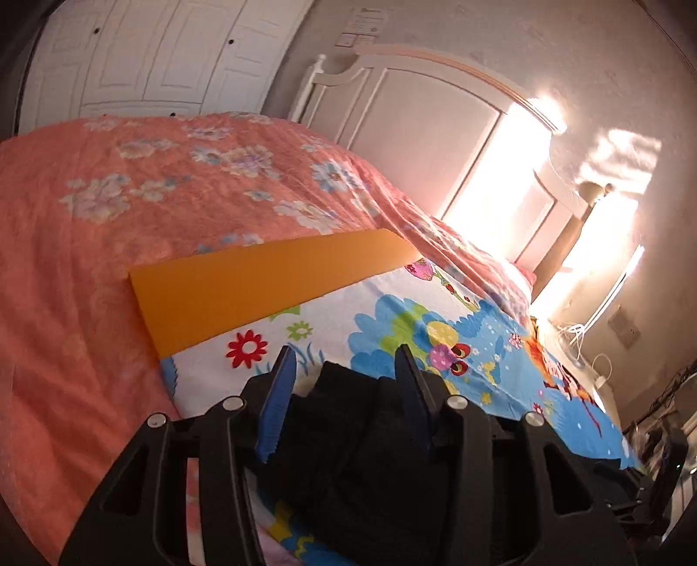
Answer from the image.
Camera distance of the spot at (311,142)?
32.9 inches

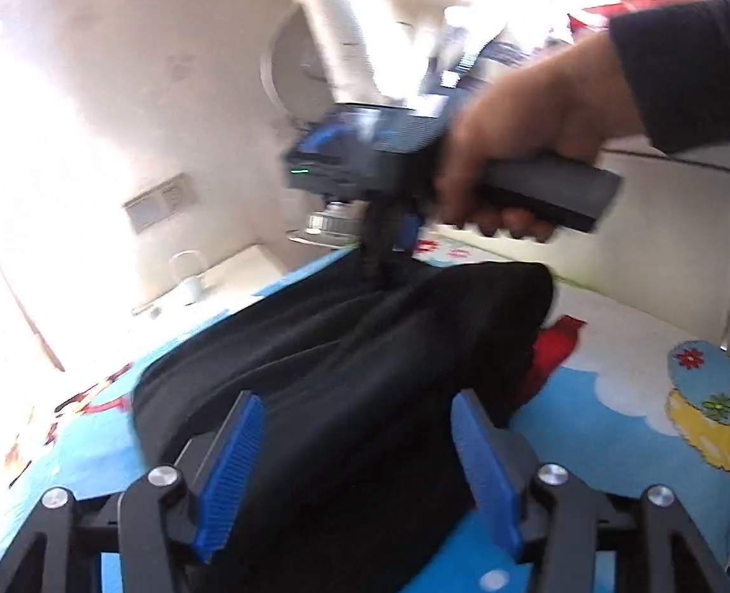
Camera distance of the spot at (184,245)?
32.8 inches

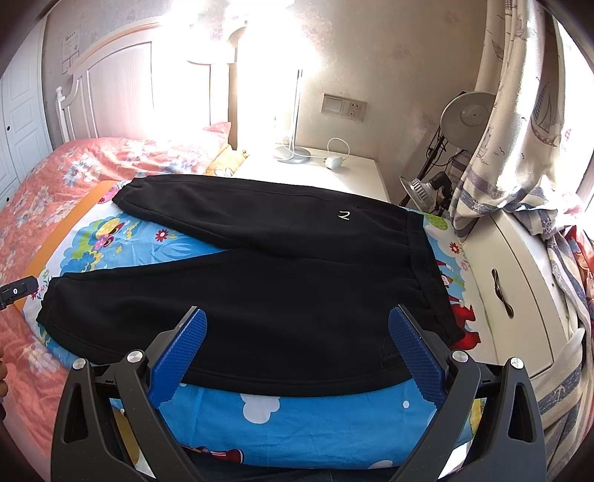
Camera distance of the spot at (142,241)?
16.6 inches

